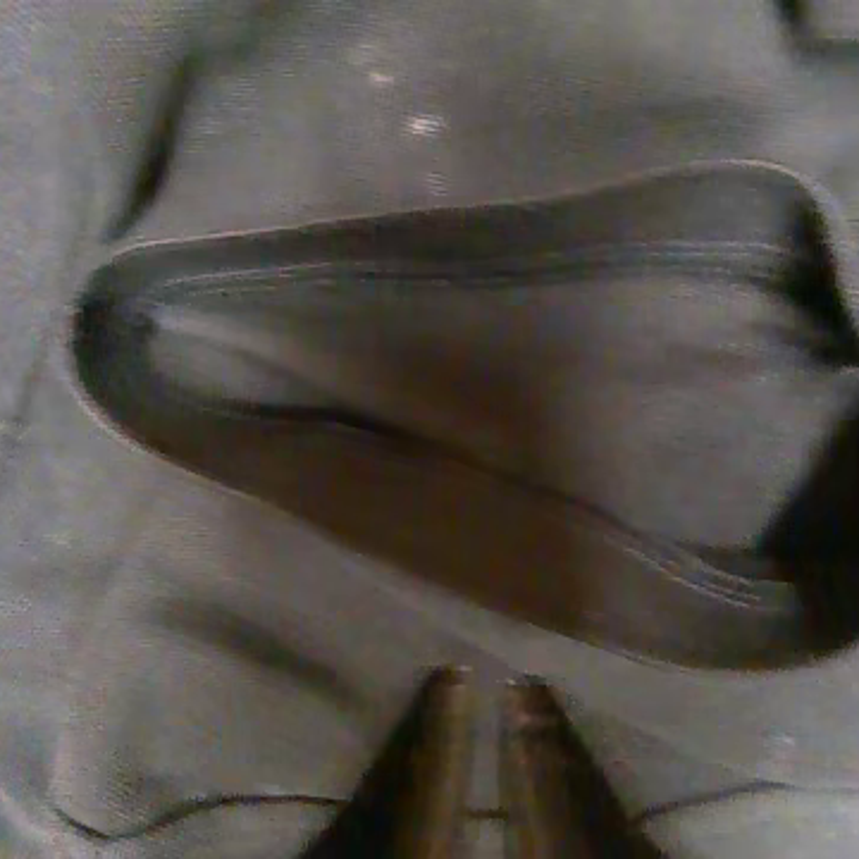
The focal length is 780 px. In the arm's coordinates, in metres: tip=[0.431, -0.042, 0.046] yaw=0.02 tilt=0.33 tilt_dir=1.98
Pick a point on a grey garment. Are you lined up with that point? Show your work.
Grey garment: at (46, 561)
Where the gripper would land: (514, 597)
Gap right in the image: about -0.089 m
Gap up in the image: about 0.001 m
Image right, in the arm's axes = (cos(yaw), sin(yaw)) = (cos(0.02), sin(0.02)) = (1.000, 0.020)
Image up, in the arm's axes = (-sin(yaw), cos(yaw)) = (-0.020, 1.000)
Move = gap right * image right + gap up * image up = -0.089 * (1.000, 0.020) + 0.001 * (-0.020, 1.000) = (-0.089, -0.001) m
Target = tip + move = (0.431, -0.042) + (-0.089, -0.001) = (0.342, -0.043) m
Distance to move = sqrt((-0.089)^2 + (-0.001)^2) = 0.089 m
Lined up (within 0.02 m)? 0.089 >= 0.02, so no
